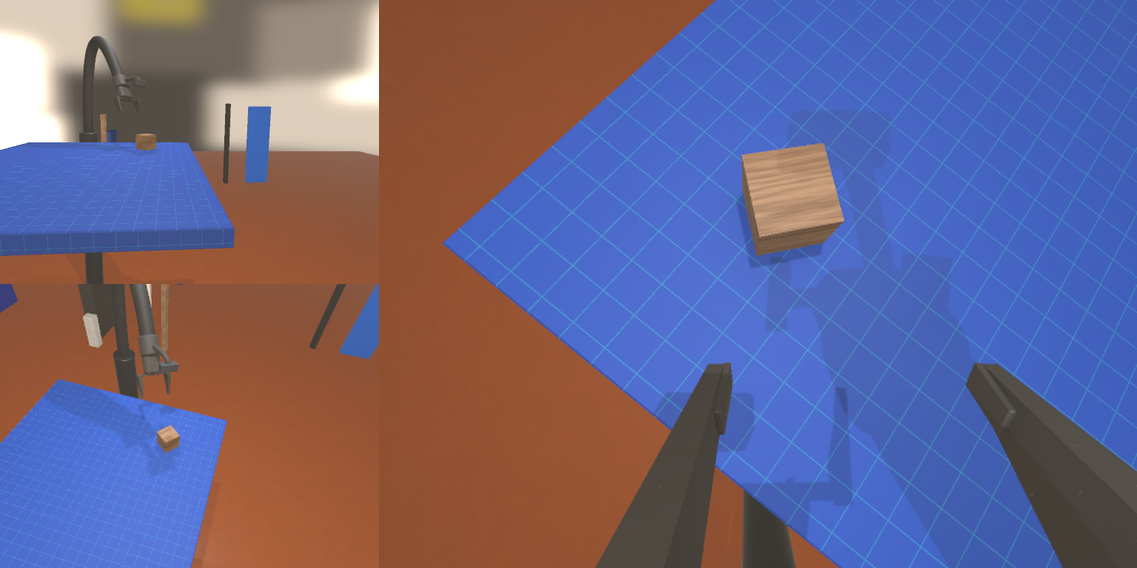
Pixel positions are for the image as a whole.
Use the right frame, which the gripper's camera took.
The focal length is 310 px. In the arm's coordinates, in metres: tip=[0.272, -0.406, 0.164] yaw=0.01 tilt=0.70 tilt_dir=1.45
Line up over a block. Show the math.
Block: pixel (791, 197)
Going straight down, the gripper lands at: (791, 344)
Offset right in the image ≈ -0.008 m
Offset up in the image ≈ 0.089 m
Image right, in the arm's axes = (cos(yaw), sin(yaw)) = (cos(0.01), sin(0.01)) = (1.000, 0.010)
Image up, in the arm's axes = (-sin(yaw), cos(yaw)) = (-0.010, 1.000)
Move = offset right · image right + offset up · image up = -0.008 · (1.000, 0.010) + 0.089 · (-0.010, 1.000) = (-0.009, 0.089) m
New position = tip + move = (0.272, -0.406) + (-0.009, 0.089) = (0.263, -0.317) m
Length of the move = √((-0.009)² + 0.089²) = 0.089 m
Lined up before moving (within 0.02 m)? 0.089 ≥ 0.02, so no
